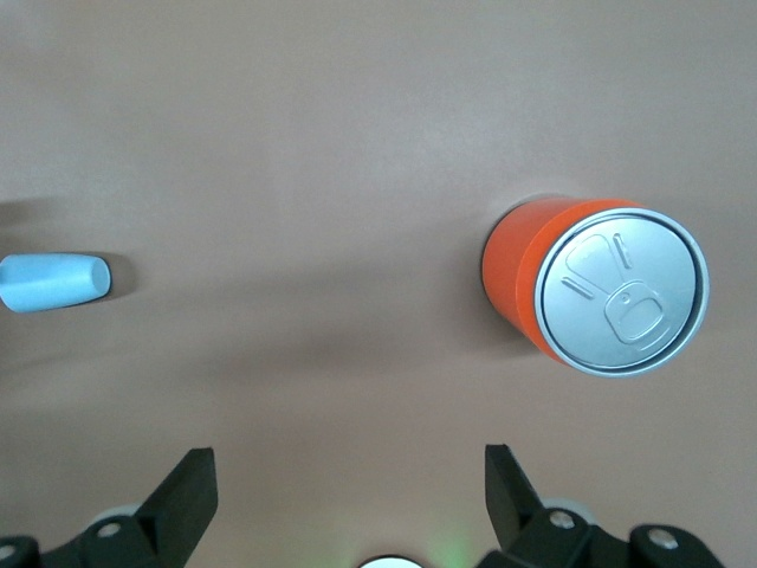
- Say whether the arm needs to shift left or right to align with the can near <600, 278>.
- right
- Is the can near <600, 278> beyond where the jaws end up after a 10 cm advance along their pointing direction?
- yep
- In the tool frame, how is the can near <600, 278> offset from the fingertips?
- 22.0 cm right, 3.5 cm up, 27.1 cm forward
